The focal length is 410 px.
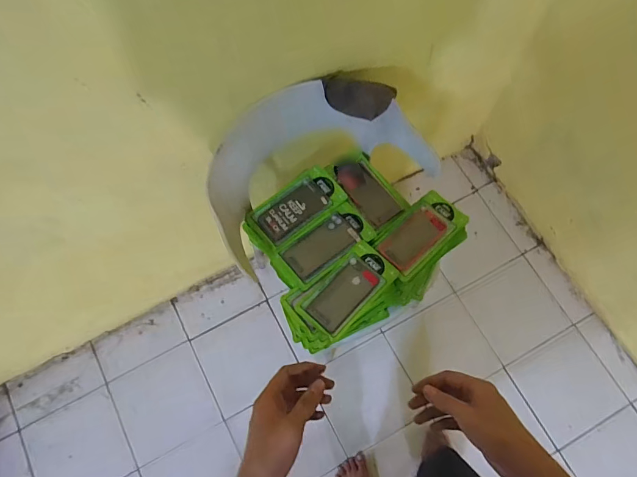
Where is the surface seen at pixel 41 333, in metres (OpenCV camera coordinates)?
(-0.898, 0.317, 1.361)

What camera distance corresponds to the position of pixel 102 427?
4.225 ft

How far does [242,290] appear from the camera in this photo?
143.9 centimetres

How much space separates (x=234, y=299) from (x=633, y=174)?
1218 mm

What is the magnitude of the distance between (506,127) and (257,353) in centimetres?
108.9

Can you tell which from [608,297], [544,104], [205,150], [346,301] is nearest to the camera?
[346,301]

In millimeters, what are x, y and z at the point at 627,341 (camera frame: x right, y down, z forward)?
(996, 333, 1238)

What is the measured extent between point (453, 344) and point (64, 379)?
127.5cm

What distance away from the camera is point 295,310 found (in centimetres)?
82.9

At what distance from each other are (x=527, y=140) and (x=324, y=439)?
3.638 feet

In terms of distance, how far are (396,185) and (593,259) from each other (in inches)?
28.03

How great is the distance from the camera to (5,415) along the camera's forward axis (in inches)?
51.11

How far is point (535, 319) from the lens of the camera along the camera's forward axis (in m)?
1.34

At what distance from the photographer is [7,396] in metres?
1.33

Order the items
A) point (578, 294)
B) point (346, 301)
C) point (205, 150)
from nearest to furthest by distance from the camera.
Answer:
point (346, 301) → point (205, 150) → point (578, 294)

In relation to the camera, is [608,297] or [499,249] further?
[499,249]

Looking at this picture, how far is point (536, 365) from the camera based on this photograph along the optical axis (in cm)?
128.6

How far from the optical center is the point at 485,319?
134.0 centimetres

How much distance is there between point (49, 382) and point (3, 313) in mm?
279

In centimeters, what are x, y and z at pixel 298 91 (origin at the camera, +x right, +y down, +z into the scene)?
(-4.0, -30.7, 89.5)

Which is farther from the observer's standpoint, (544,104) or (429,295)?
(429,295)

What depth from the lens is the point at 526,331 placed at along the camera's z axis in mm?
1330

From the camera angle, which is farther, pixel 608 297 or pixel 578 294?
pixel 578 294
